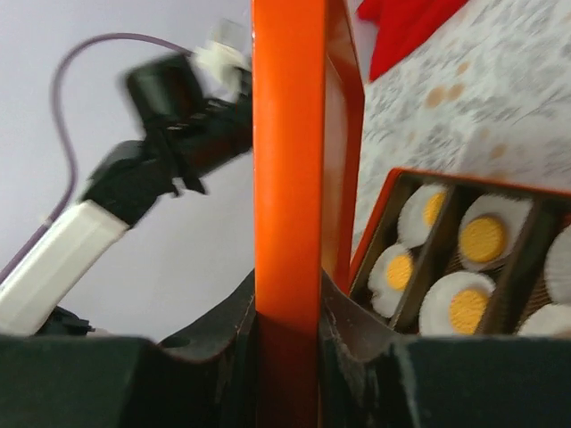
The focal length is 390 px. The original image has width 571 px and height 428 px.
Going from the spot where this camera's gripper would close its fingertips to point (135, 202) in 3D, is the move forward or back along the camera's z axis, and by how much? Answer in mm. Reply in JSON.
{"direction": "forward", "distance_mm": 231}

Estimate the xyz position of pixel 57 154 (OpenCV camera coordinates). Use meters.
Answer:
(-0.401, -0.104, 0.681)

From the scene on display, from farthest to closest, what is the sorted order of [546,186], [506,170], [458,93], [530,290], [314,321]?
[458,93] → [506,170] → [546,186] → [530,290] → [314,321]

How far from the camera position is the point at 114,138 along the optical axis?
2.316 feet

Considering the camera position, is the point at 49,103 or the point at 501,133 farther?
the point at 49,103

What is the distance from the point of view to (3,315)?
0.39 m

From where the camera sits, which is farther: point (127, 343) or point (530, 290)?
point (530, 290)

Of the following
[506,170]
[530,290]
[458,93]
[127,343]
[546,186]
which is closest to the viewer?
[127,343]

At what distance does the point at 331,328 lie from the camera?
8.2 cm

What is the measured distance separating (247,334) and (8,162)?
749mm

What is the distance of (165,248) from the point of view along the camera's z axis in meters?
0.78

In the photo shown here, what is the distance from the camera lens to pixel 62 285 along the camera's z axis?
399mm

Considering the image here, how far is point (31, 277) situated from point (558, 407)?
0.46 m

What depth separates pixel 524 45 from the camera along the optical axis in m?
0.47

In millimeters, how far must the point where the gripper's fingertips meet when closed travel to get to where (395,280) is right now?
388

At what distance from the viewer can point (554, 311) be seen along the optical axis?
33.7 centimetres

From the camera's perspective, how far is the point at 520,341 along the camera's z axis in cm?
3.3

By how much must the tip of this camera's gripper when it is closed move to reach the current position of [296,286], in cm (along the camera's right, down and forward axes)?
(0.1, -0.2, -5.4)

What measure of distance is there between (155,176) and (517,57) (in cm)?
45.6

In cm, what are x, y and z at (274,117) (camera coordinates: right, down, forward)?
(-0.3, -2.2, 8.8)

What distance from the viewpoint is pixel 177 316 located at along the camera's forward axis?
81.4cm

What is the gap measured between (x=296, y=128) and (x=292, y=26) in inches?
0.86

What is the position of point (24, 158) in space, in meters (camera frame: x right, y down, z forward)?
(-0.448, -0.096, 0.663)

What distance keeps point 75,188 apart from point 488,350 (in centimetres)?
77.7

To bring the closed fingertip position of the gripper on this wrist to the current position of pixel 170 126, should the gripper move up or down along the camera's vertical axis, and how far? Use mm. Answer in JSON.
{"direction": "up", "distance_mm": 104}

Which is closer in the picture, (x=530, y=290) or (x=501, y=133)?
(x=530, y=290)

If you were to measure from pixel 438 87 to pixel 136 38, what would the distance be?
0.52 meters
